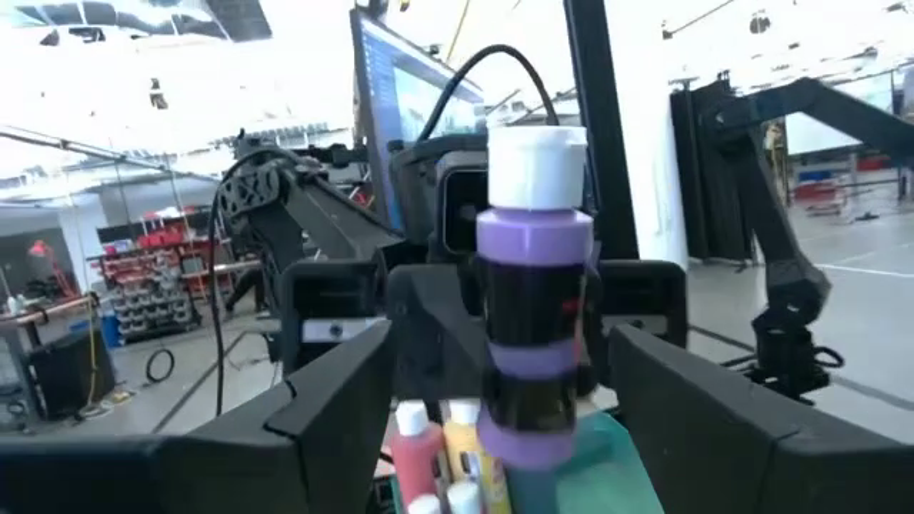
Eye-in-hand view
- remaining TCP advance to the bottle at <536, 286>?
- 16 millimeters
